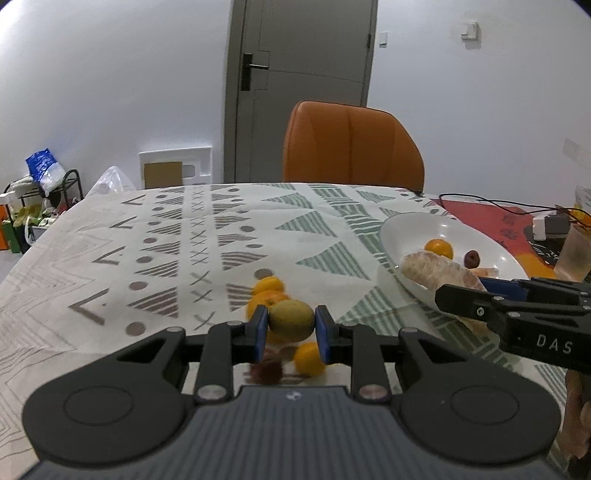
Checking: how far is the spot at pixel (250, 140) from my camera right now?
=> 1570mm
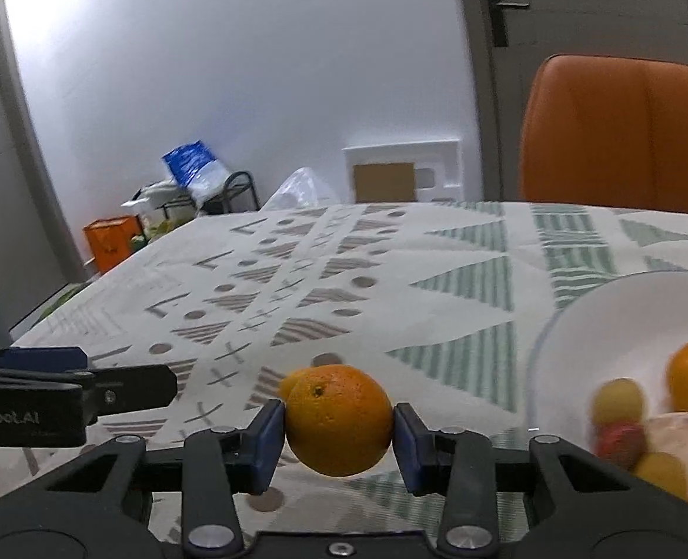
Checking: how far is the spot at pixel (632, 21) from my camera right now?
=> 1072mm
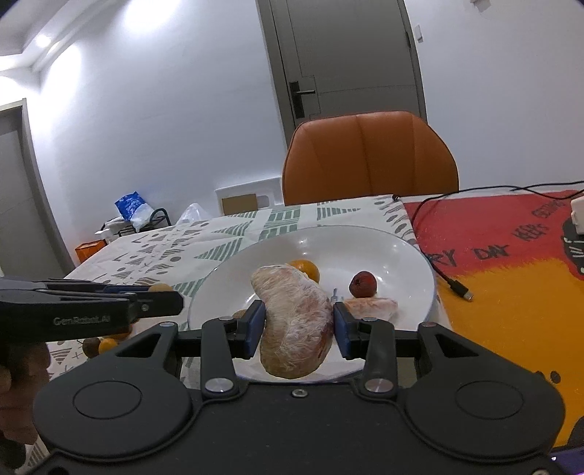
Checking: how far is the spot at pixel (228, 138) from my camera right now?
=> 1636mm
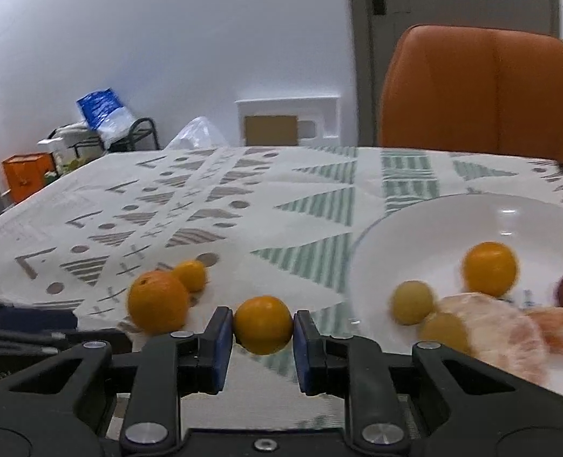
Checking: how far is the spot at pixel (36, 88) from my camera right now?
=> 2015mm
